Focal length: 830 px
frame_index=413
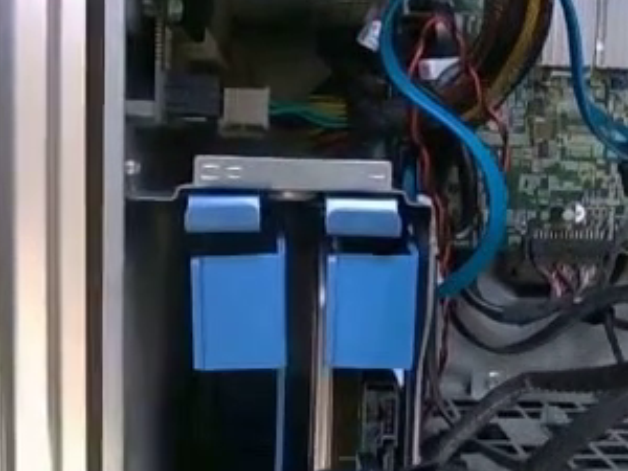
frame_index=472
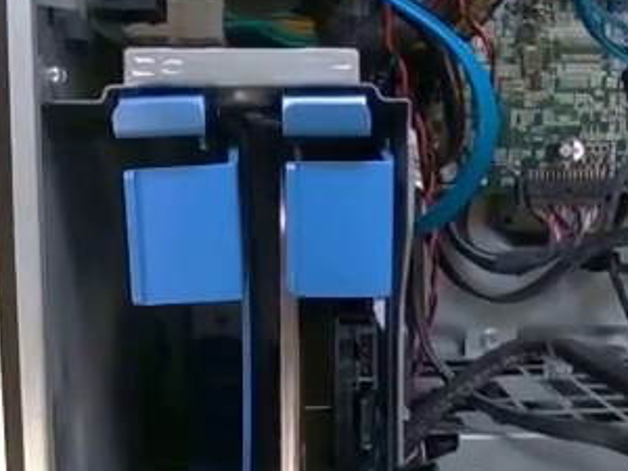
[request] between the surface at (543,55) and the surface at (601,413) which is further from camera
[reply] surface at (543,55)
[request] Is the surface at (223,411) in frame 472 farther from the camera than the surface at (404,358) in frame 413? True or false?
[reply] true
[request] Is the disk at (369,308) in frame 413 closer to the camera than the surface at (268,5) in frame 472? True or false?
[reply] true
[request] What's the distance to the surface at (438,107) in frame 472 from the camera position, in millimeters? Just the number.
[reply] 236
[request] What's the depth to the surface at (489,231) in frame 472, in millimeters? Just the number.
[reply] 306
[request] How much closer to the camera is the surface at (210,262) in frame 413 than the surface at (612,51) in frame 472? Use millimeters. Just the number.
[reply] 108
